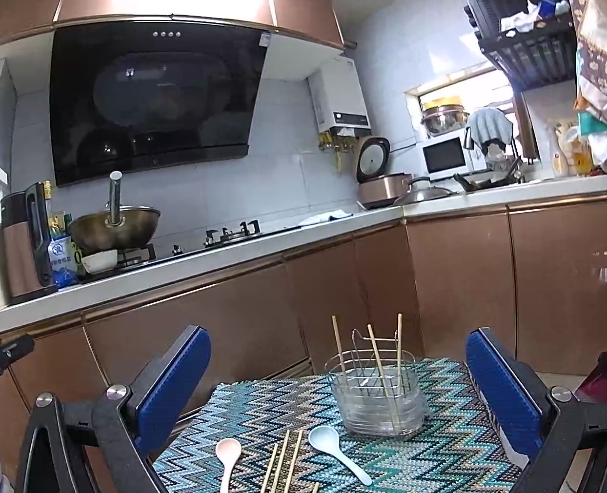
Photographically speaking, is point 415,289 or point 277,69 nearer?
point 415,289

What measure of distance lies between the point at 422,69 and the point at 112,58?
160.9 cm

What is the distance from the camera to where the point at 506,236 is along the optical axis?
85.4cm

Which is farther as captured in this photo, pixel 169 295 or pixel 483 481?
pixel 169 295

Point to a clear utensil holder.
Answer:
(377, 401)

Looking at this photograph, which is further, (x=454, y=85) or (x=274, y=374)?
(x=454, y=85)

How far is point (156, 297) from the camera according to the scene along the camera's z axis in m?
0.638

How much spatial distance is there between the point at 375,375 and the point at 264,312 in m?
0.447

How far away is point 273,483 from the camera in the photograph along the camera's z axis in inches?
13.90

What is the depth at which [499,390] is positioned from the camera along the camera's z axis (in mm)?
79

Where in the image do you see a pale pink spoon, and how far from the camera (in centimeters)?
(227,464), 40.1 centimeters

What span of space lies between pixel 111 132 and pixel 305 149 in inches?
40.70

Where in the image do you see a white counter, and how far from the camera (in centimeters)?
(185, 269), 67.9 centimeters

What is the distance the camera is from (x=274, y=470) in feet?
1.256

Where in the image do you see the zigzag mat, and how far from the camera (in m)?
(429, 484), 0.279 m

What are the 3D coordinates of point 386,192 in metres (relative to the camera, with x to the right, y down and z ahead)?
(0.441, -0.289, 1.558)

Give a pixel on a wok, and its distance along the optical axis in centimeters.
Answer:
(115, 226), 71.1 centimeters

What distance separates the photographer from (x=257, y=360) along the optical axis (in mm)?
780

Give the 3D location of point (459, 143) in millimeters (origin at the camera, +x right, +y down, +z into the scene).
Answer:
(812, -551, 1369)

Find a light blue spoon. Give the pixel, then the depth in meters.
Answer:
(336,449), 0.398 meters

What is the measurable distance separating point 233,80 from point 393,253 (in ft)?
3.126

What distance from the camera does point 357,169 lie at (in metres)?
1.685

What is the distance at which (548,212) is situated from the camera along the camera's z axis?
0.713m
